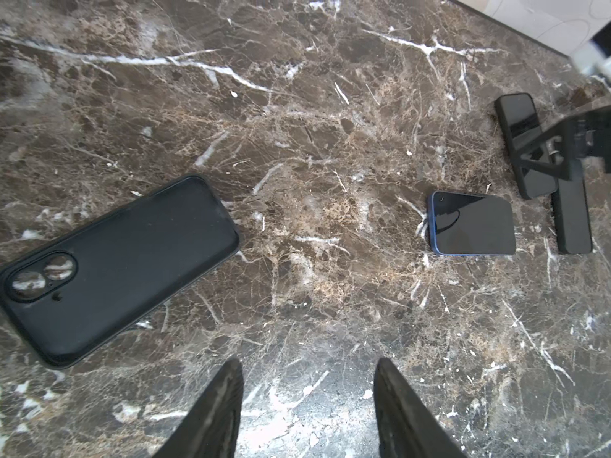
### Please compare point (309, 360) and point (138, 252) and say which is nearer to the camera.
It looks like point (138, 252) is nearer.

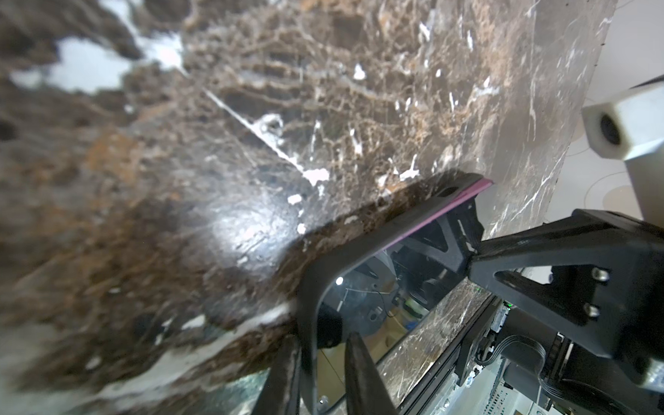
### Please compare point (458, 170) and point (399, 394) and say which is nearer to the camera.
It looks like point (458, 170) is nearer.

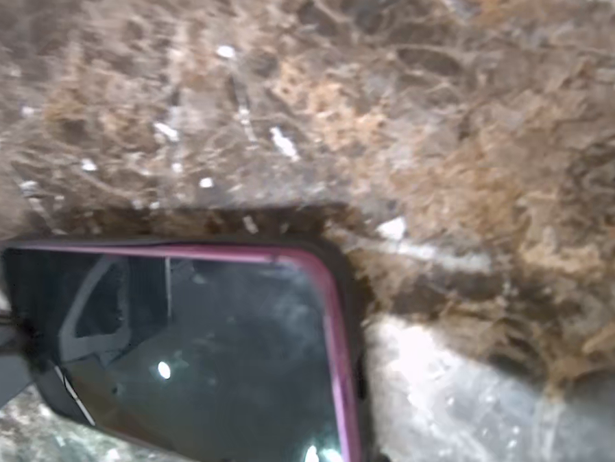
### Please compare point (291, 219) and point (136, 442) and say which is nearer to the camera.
It looks like point (291, 219) is nearer.

